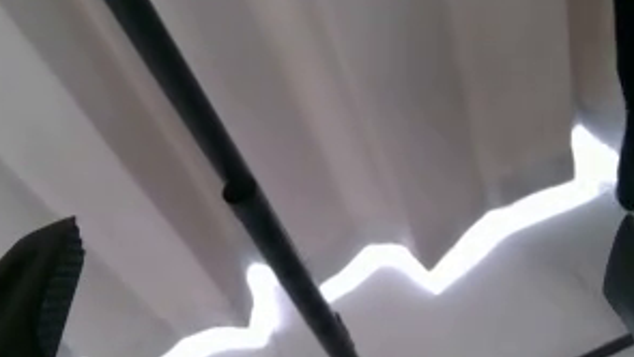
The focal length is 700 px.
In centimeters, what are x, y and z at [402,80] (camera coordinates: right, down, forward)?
(11.9, -13.2, 99.7)

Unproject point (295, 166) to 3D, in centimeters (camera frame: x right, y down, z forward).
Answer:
(-3.2, -1.5, 106.1)

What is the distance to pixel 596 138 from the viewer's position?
121.7 centimetres

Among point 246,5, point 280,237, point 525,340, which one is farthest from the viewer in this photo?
point 525,340

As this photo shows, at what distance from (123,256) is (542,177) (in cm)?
71.4

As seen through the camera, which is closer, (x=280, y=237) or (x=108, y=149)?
(x=280, y=237)

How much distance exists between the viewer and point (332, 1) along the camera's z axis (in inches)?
34.74

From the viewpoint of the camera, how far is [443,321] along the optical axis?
3.793 ft

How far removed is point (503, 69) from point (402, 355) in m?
0.475

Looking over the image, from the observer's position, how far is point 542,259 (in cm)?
117.6

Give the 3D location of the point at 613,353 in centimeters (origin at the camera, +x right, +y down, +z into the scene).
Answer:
(45.6, 27.1, 106.3)

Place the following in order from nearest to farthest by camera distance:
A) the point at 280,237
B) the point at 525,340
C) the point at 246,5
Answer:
1. the point at 280,237
2. the point at 246,5
3. the point at 525,340

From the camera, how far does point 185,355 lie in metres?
1.226

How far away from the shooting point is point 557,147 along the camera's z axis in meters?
1.196

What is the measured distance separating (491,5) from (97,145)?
546 mm

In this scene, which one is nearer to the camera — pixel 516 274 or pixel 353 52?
pixel 353 52

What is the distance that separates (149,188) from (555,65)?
2.035 ft

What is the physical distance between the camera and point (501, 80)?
1.058 m

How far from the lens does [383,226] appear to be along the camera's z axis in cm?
119.5

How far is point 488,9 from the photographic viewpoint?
3.168 feet

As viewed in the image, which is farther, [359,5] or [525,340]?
[525,340]

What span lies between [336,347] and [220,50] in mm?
429

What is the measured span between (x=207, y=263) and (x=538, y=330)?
542 millimetres
